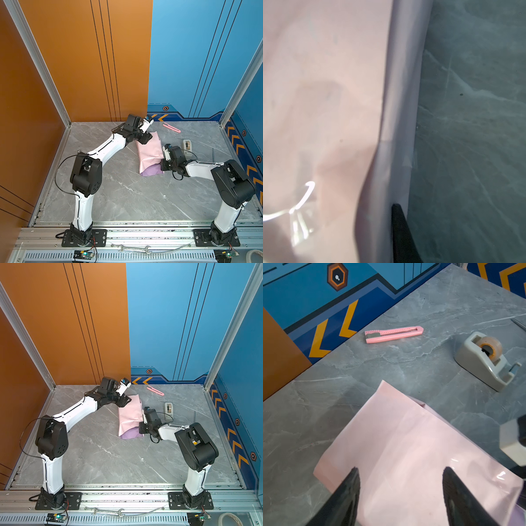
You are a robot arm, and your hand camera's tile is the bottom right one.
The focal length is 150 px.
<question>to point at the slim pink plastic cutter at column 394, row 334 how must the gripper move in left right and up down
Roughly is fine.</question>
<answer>1 centimetre left and 4 centimetres up</answer>
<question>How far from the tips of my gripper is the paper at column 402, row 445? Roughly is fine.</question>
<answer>9 centimetres</answer>
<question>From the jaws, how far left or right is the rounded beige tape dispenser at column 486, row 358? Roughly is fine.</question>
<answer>17 centimetres right</answer>
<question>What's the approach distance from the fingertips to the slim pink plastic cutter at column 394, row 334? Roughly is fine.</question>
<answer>31 centimetres</answer>
